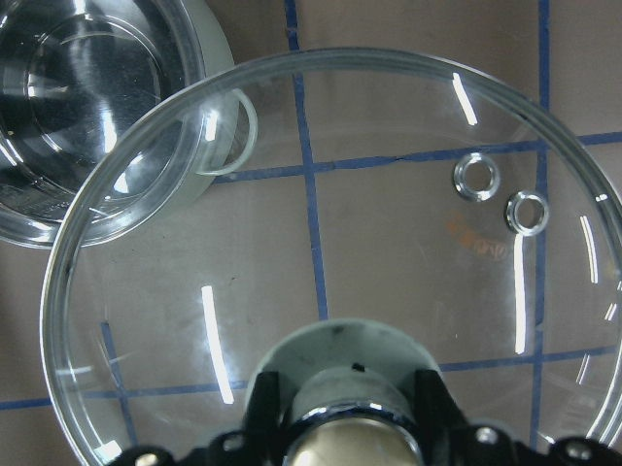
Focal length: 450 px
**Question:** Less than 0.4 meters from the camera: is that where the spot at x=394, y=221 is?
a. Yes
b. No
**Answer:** b

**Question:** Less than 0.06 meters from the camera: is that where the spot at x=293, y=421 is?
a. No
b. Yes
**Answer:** a

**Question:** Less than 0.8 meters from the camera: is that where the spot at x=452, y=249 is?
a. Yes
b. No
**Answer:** a

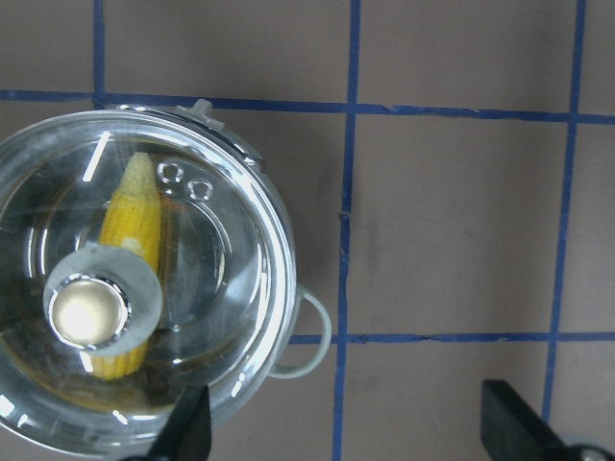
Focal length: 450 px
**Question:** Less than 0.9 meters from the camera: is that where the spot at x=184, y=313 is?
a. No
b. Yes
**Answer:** b

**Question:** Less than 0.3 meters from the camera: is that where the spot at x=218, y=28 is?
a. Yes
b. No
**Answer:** b

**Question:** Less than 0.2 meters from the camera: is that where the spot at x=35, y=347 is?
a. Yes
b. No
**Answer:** b

